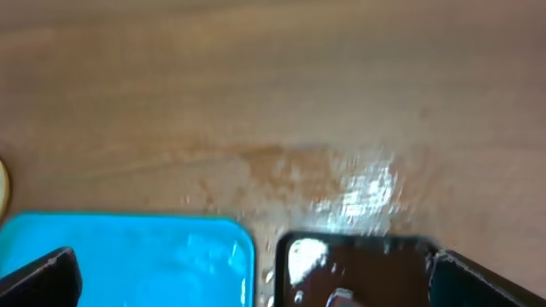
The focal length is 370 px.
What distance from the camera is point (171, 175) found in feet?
1.82

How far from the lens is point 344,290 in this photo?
0.46 meters

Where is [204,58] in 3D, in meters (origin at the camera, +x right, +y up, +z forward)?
(-0.115, 0.161, 0.608)

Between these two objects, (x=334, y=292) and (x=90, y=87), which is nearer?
(x=334, y=292)

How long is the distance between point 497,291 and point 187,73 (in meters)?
0.59

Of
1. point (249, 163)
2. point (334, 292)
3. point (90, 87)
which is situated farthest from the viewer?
point (90, 87)

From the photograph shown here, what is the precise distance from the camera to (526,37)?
0.52 m

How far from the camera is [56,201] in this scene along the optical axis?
0.58 meters

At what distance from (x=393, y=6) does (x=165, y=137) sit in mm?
413

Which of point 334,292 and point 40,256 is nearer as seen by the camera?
point 334,292

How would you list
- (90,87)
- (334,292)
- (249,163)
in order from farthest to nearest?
(90,87) > (249,163) > (334,292)

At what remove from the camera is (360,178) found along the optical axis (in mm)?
500

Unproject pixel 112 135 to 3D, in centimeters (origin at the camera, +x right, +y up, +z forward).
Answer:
(-26.7, 3.0, 59.7)

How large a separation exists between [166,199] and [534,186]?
480 mm

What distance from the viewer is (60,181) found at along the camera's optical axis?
23.16 inches

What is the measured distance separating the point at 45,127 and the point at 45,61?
0.14 metres

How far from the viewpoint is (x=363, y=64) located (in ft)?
1.80

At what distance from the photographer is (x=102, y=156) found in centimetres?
58.7

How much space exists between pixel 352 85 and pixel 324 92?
4.2 centimetres

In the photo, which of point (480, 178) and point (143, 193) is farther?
point (143, 193)

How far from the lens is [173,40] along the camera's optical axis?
0.63 meters

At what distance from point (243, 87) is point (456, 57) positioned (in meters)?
0.31

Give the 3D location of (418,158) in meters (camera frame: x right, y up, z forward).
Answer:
(0.190, -0.005, 0.494)
